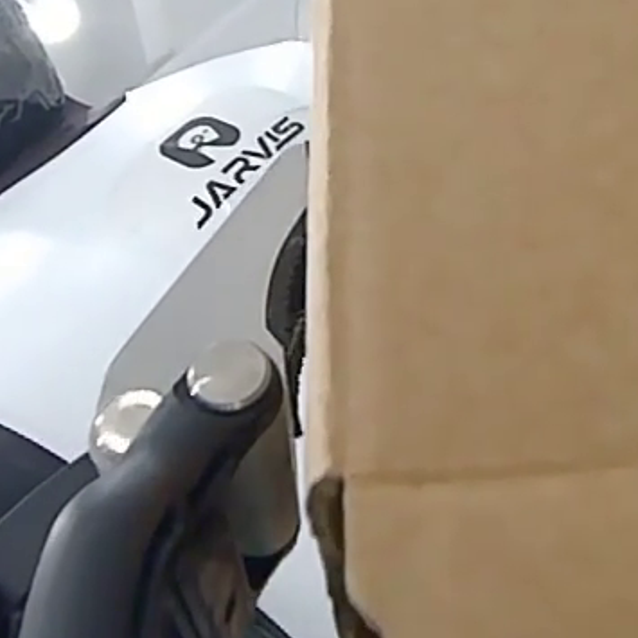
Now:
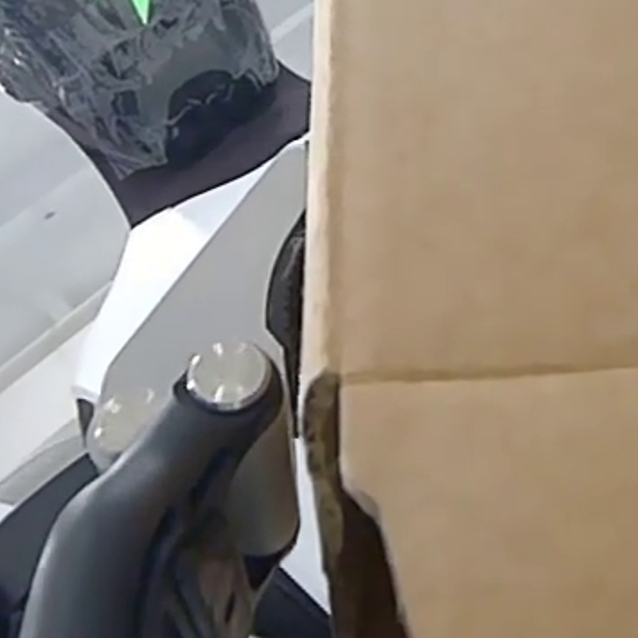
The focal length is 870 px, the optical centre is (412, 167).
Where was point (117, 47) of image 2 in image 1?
out of view
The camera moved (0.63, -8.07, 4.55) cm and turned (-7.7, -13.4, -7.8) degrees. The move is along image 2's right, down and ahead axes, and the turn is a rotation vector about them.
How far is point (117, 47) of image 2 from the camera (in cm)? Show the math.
Same point in image 1: out of view, so can't triangulate
Depth ≈ 44.3 cm
